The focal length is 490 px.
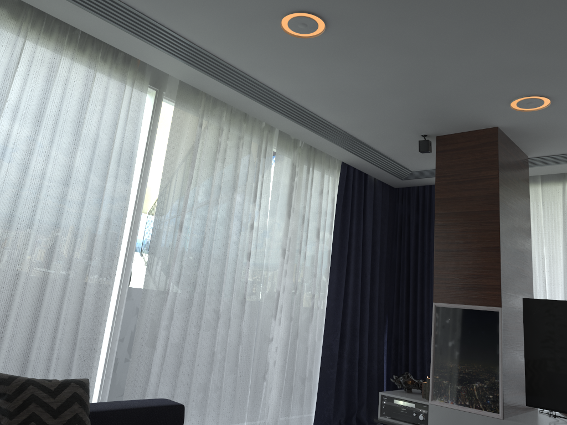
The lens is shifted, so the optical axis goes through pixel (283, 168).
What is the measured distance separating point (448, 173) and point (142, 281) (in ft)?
8.14

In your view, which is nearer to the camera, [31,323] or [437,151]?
[31,323]

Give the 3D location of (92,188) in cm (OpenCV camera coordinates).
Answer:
(-120, 12, 308)

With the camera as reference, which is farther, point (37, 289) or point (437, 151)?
point (437, 151)

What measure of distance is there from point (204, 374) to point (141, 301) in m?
0.77

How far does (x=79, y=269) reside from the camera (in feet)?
9.67

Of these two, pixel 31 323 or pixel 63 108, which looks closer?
pixel 31 323

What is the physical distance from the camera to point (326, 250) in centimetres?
475

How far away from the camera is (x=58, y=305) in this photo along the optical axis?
9.25 ft

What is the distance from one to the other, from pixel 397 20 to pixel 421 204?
10.9 feet

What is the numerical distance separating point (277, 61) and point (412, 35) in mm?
867

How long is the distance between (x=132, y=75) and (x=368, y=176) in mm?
2933

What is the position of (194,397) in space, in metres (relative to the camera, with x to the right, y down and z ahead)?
(-0.63, 1.61, 3.44)

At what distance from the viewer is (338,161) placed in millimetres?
5049

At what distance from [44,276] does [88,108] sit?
3.52 ft

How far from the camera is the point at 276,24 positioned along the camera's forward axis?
2713 mm

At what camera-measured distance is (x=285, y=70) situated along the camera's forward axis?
127 inches

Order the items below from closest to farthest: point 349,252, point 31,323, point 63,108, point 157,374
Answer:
point 31,323 < point 63,108 < point 157,374 < point 349,252

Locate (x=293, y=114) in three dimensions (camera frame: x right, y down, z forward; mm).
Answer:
(78, -439, 3930)

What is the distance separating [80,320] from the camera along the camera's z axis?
9.42 feet

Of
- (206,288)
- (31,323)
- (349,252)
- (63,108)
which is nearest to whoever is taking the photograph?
(31,323)

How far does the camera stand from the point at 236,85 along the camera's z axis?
353cm

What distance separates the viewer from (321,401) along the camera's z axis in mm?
4437
